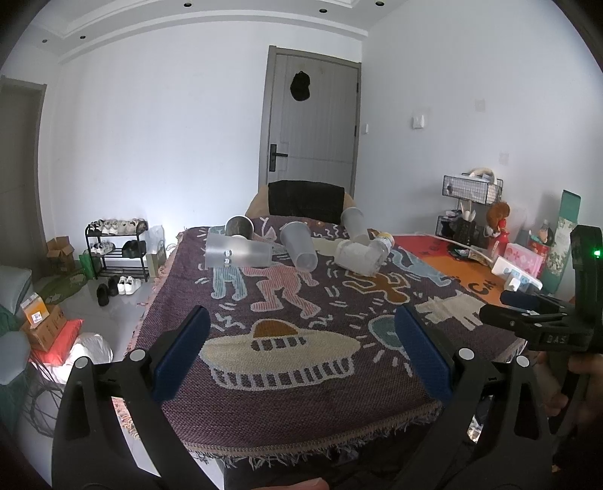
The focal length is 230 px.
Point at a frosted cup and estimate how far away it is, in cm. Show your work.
Position in the image: (296, 237)
Edge pixels: (287, 250), (313, 243)
Apparent span = √((313 - 287)² + (250 - 243)²) = 27 px
Real span ≈ 6.6 cm
Distance = focal length · real span / apparent span = 230 · 6.6 / 27 = 56.2 cm
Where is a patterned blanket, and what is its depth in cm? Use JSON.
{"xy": [302, 366], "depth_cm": 27.4}
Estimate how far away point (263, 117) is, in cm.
172.7
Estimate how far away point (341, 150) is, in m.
1.998
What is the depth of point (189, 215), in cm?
186.4
